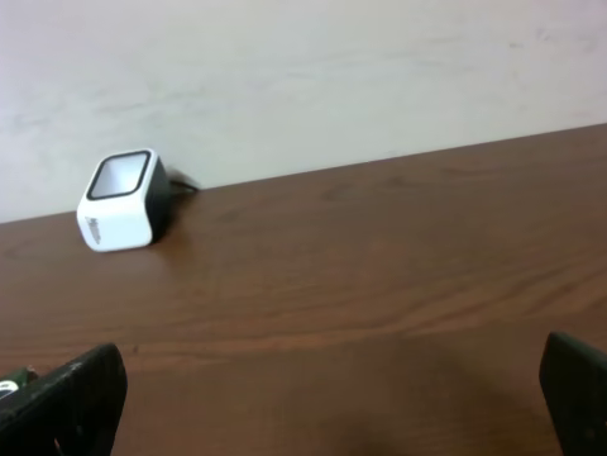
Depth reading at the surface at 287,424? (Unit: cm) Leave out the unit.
26.7
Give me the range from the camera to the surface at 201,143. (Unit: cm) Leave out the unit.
59.3
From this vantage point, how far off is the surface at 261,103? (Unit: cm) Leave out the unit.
56.2
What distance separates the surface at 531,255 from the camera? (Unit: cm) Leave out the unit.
35.8
